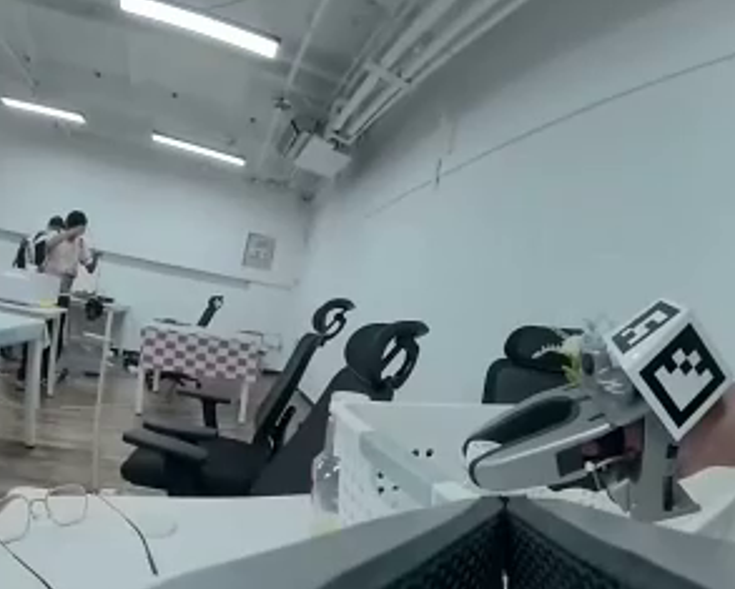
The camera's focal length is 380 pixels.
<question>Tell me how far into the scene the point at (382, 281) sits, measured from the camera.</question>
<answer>Looks like 3208 mm.</answer>
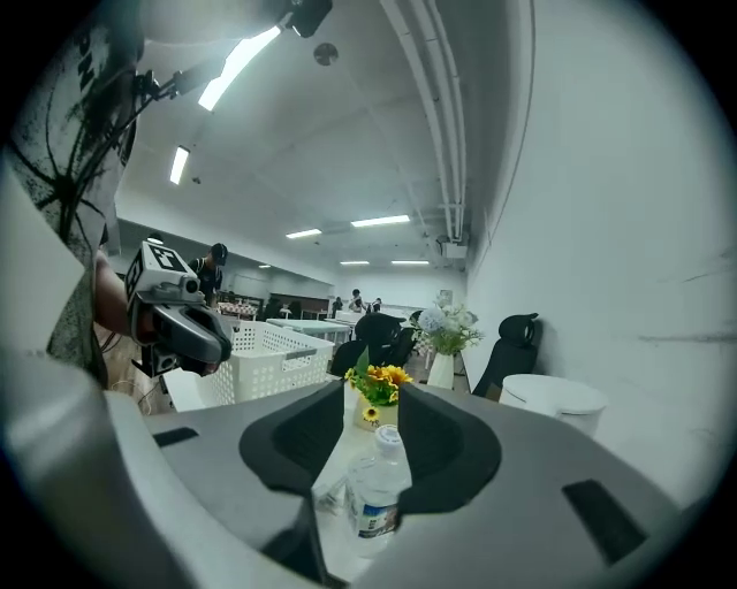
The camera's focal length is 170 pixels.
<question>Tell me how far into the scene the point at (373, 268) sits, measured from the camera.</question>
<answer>Looks like 6199 mm.</answer>
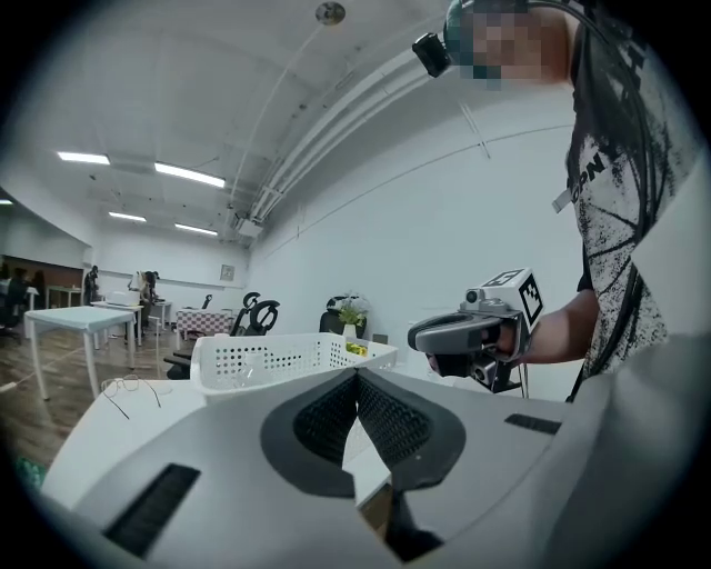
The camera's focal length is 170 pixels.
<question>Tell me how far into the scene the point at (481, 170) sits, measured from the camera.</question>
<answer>Looks like 807 mm.</answer>
